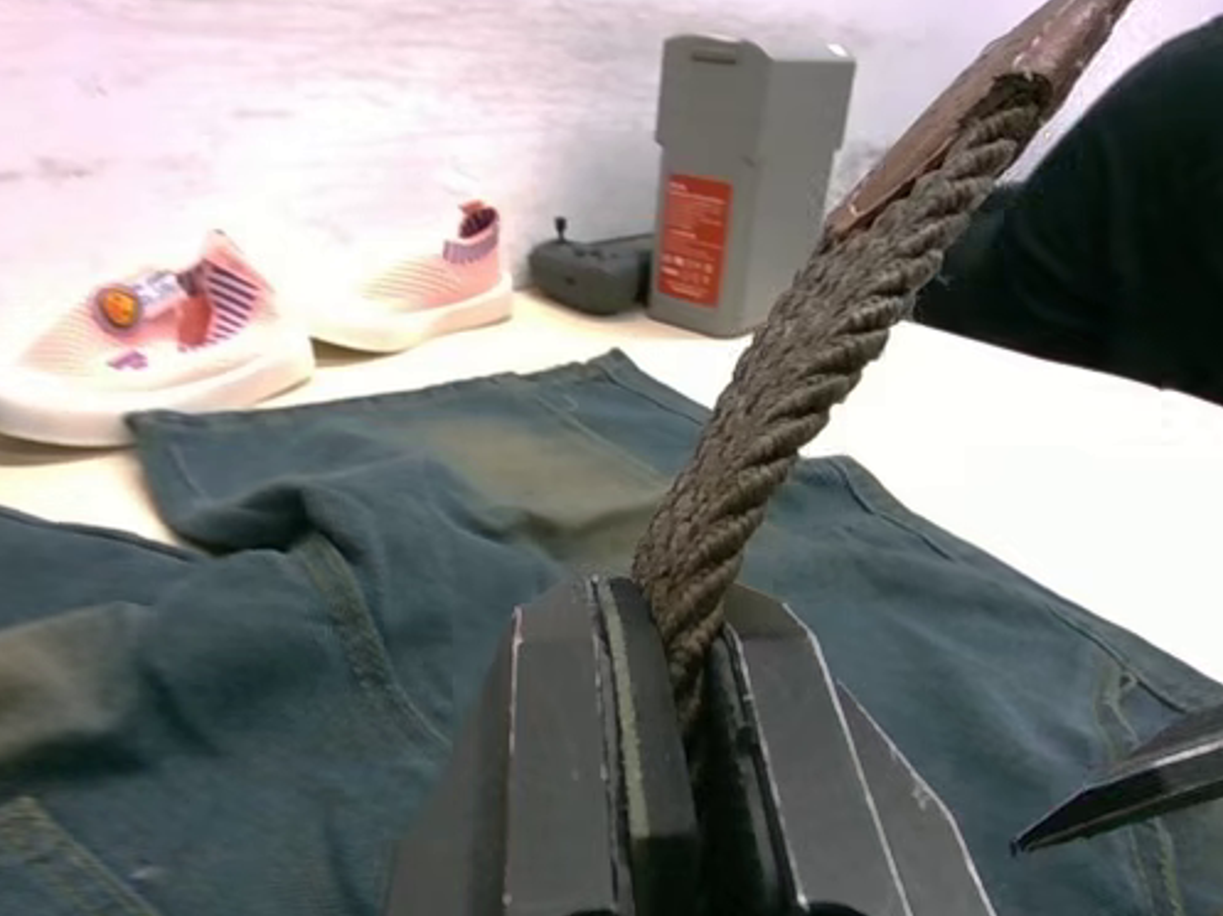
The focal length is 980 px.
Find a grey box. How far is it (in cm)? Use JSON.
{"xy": [749, 131], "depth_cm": 61.2}
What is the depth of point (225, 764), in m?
0.261
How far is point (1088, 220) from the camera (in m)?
0.871
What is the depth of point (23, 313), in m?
0.504
